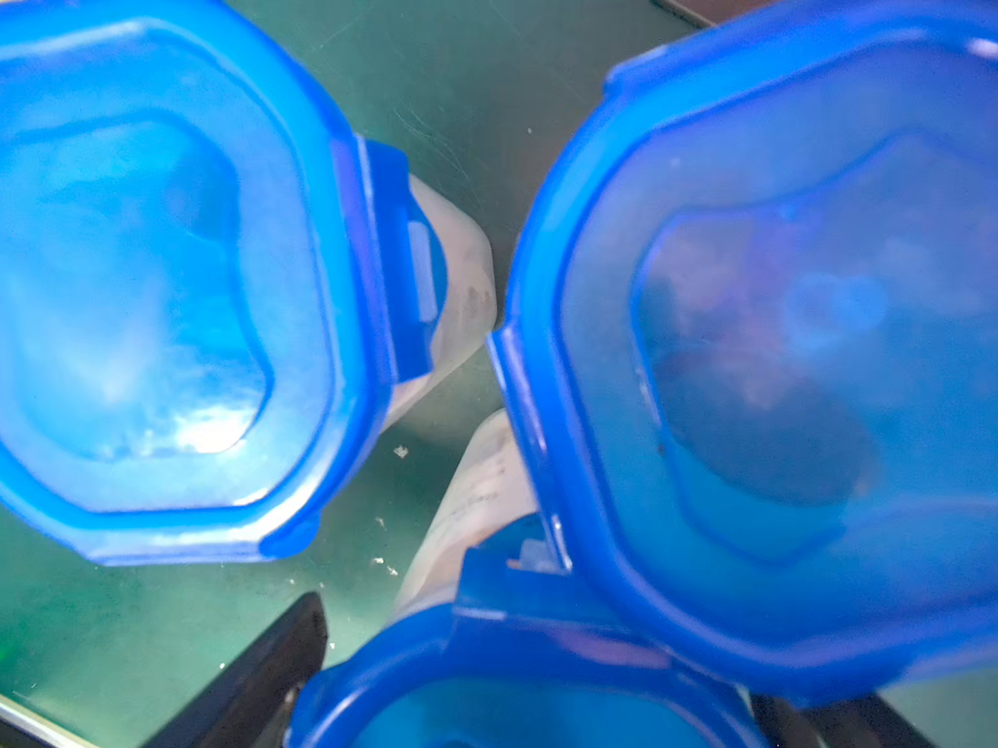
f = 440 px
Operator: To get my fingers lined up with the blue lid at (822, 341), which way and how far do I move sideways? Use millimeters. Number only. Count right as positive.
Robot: 40
